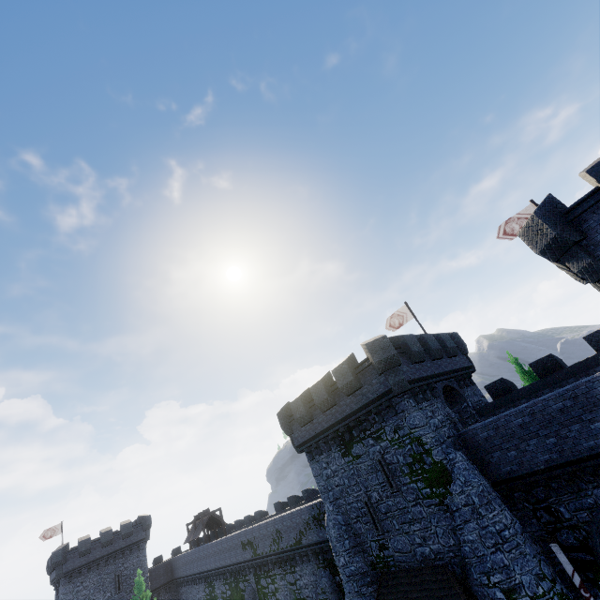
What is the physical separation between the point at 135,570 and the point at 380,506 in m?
46.1

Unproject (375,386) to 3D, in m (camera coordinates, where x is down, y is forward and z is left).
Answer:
(4.97, 17.20, -4.33)

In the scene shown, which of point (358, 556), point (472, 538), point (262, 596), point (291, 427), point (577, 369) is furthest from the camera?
point (262, 596)

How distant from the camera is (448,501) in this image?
14320mm

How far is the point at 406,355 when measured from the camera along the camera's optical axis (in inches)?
719

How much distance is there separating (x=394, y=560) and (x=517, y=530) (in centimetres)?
673

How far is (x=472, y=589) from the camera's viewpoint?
13.3 m

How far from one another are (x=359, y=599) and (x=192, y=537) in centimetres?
3508

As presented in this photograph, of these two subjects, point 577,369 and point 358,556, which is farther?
point 358,556

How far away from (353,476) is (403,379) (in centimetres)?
736

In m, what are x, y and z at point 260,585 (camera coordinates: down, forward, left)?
(28.74, 30.20, 4.01)

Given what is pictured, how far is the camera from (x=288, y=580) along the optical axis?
88.9ft

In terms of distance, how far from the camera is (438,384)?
19203 millimetres

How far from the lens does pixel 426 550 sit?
15.1 metres

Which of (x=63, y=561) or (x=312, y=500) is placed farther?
(x=63, y=561)

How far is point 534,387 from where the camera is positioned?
17.2 metres

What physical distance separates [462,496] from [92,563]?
5157cm

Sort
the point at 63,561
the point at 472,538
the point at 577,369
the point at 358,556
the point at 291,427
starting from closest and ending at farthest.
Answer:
1. the point at 472,538
2. the point at 577,369
3. the point at 358,556
4. the point at 291,427
5. the point at 63,561

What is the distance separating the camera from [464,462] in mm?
14891

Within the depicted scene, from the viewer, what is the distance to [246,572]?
1262 inches

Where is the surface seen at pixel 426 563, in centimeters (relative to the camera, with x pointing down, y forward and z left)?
(1321, 1502, -631)

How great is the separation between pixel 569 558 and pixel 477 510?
15.3 feet

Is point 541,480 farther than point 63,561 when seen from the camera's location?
No
